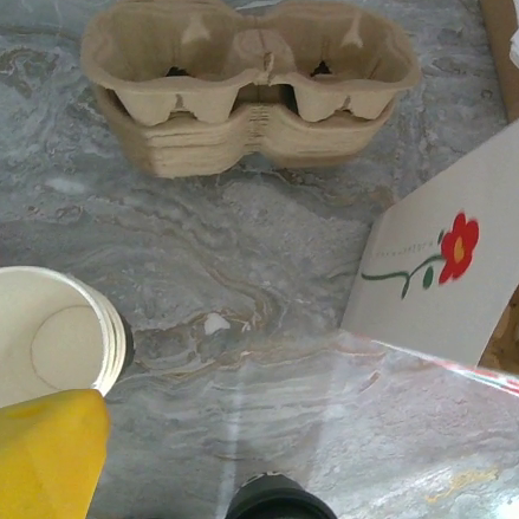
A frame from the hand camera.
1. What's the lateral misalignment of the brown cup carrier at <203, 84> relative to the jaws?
7.6 centimeters left.
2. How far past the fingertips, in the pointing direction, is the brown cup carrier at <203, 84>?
20.8 centimeters.
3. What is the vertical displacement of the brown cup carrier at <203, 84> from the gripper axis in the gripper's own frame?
3.7 centimeters up.
